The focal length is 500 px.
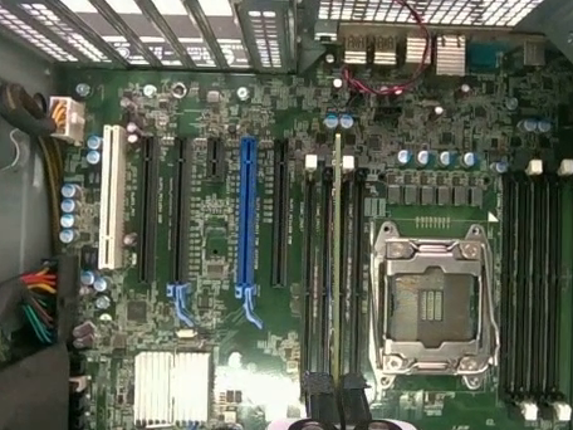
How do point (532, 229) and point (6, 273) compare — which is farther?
point (532, 229)

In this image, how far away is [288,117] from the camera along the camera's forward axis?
0.310 m

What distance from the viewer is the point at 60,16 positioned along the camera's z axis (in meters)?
0.234

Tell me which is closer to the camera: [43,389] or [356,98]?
[43,389]

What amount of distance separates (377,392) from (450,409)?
47mm

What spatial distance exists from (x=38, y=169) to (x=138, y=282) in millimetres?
89

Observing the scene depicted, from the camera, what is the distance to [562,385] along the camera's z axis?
30.3 centimetres

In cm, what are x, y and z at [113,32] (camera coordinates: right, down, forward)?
(-8.7, -9.3, 25.2)

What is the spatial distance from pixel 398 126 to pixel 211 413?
0.212m

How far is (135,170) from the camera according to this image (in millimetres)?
312

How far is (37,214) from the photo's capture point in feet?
0.976

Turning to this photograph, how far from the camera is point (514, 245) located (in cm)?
30.4

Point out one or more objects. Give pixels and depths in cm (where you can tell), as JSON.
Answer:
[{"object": "CPU socket", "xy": [432, 299], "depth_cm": 30.4}, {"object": "ram", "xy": [337, 262]}]

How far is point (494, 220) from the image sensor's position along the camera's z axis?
30.5 centimetres

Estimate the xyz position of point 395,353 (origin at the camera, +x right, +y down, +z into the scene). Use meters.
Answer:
(0.067, 0.085, 0.302)

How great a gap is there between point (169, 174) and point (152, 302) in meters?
0.080

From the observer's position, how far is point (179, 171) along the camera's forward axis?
0.303m
